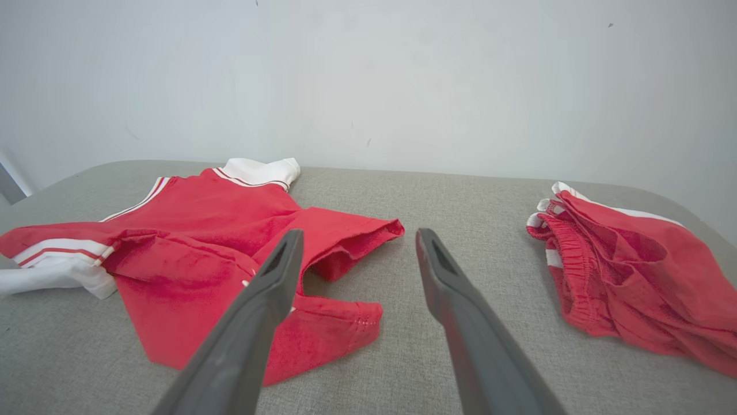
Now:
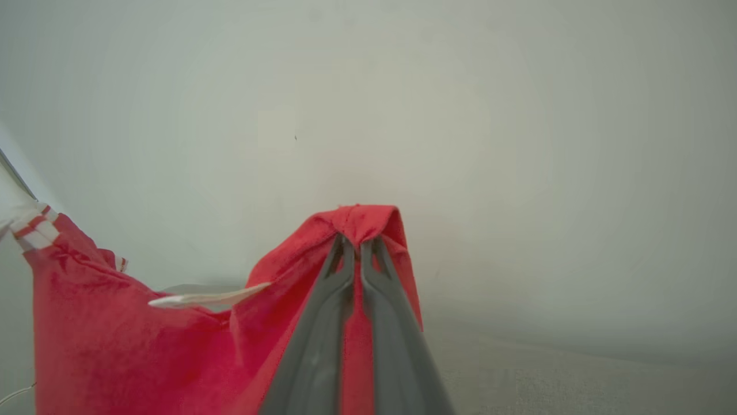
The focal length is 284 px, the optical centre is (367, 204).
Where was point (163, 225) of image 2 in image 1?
[75, 108]
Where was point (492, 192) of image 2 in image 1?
[391, 48]
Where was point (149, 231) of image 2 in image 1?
[54, 119]
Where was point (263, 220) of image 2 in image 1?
[197, 88]
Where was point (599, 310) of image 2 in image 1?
[459, 145]
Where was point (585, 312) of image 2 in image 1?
[451, 148]
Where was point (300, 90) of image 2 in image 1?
out of view
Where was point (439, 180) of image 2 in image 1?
[354, 37]
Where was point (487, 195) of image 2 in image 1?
[388, 50]
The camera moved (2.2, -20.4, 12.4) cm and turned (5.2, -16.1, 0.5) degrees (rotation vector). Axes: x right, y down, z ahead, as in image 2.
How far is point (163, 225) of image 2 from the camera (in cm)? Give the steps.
Match in image 1: (75, 108)
Lens distortion: too large to triangulate
Depth: about 68.9 cm
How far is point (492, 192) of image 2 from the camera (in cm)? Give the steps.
Match in image 1: (391, 48)
Lens distortion: small
Corrected for the turn = (391, 48) rotated by (-5.2, 16.1, -0.5) degrees = (471, 71)
Shift in y = 71 - 192 = -121 px
Pixels from centre = 71 - 204 = -133 px
Depth = (focal length * move down - pixels from centre * move ahead) / shift = (284 * (-20.4) - (-133) * 12.4) / (-121) = (-5793.6 - (-1649.2)) / (-121) = -4144.4 / (-121) = 34.3 cm
